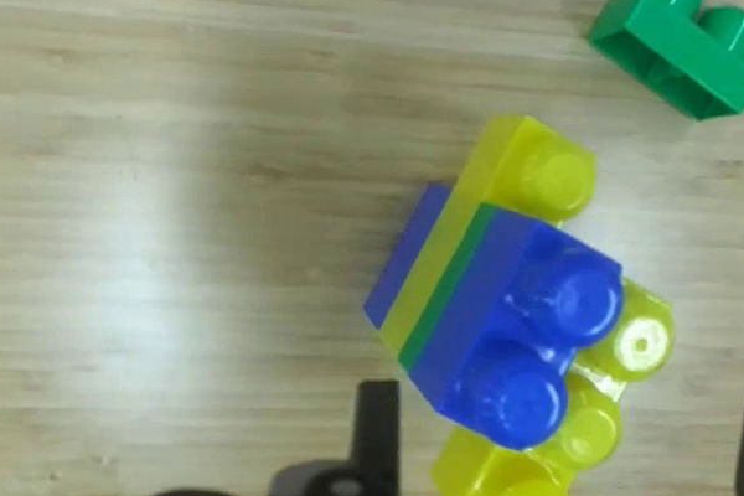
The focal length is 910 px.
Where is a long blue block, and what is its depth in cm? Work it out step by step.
Pixel: (532, 310)
Endpoints: (467, 427), (572, 237)
Span in pixels = sqrt((572 - 467)^2 + (427 - 237)^2) = 217 px
True span ≈ 6.2 cm
Distance from the camera = focal length * true span / span in pixels = 910 * 6.2 / 217 = 26.0 cm
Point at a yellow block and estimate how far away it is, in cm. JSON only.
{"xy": [526, 170], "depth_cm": 29.9}
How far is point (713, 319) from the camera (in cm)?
41.8
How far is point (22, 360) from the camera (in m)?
0.359
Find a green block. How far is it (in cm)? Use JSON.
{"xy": [681, 50], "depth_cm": 35.0}
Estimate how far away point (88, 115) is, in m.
0.341
